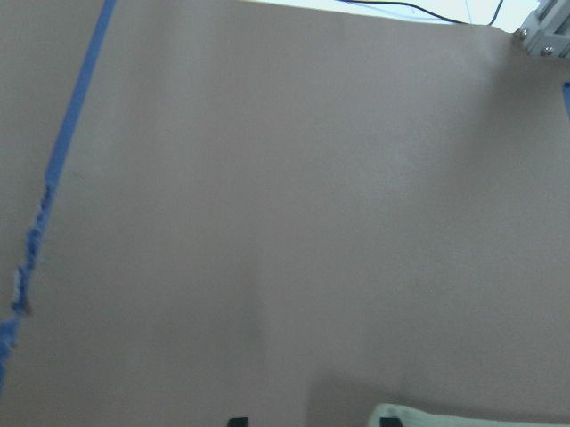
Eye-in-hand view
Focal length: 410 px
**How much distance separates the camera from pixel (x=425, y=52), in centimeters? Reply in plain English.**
Pixel (x=425, y=52) appears at a camera distance of 36.6 centimeters.

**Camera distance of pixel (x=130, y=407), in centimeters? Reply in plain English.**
The z-distance from the camera to pixel (x=130, y=407) is 21.9 centimeters.

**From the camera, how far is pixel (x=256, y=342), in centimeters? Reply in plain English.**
The depth at pixel (x=256, y=342) is 24.0 centimeters.

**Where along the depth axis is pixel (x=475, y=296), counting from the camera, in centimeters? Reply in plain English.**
From the viewpoint of this photo, pixel (x=475, y=296) is 26.6 centimeters away.

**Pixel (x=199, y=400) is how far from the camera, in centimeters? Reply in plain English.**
Relative to the camera, pixel (x=199, y=400) sits at a depth of 22.4 centimeters.

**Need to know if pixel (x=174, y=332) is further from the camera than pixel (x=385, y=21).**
No.

